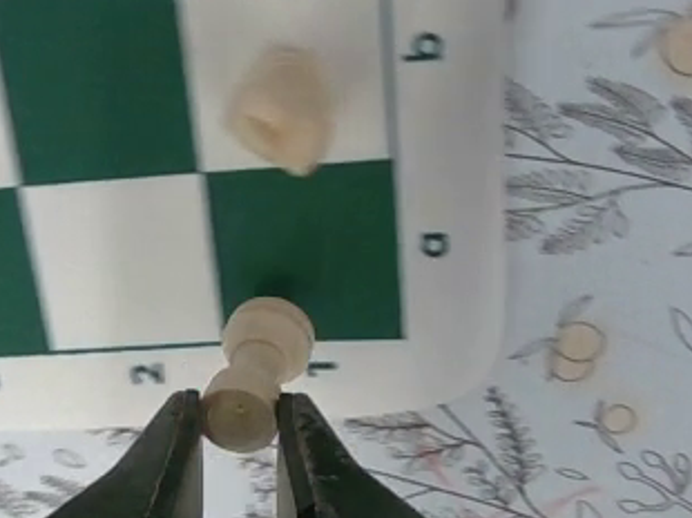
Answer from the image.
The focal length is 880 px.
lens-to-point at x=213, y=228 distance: 174 millimeters.
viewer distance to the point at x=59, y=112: 166 millimeters.
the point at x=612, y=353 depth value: 186 millimeters.
